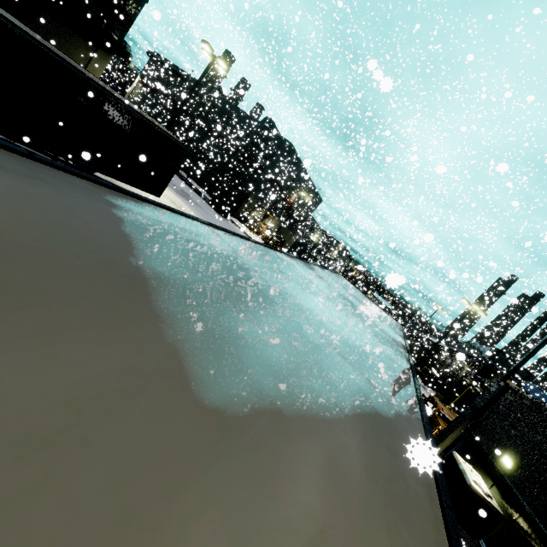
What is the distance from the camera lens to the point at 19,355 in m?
0.63

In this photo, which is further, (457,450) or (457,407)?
(457,407)

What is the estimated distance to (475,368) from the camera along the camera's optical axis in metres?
40.4

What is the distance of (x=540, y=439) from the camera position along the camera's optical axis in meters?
8.26

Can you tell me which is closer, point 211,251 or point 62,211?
point 62,211

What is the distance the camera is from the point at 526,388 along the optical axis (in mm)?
38594

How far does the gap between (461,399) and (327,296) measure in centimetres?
4705

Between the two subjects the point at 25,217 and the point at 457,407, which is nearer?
the point at 25,217

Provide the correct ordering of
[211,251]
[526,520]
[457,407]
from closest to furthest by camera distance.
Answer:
[211,251] < [526,520] < [457,407]

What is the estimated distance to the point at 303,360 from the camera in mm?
1659

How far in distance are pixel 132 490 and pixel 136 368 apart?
0.32 metres

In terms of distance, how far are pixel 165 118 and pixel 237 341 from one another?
213 ft

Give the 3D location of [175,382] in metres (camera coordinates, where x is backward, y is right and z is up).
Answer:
(-0.87, -0.31, -0.35)

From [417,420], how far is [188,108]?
205 feet

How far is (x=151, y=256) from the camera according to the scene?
1.47 meters

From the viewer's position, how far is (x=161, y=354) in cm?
93

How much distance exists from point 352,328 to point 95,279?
2.97 meters

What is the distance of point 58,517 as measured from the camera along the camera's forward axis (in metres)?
0.47

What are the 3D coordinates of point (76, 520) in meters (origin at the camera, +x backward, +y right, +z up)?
(-0.48, -0.34, -0.43)

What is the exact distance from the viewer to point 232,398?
981 mm

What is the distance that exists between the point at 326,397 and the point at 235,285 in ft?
3.08

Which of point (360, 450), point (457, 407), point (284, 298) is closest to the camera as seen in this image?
point (360, 450)

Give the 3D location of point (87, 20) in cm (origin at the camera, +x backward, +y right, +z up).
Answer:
(-1733, -1178, 1600)
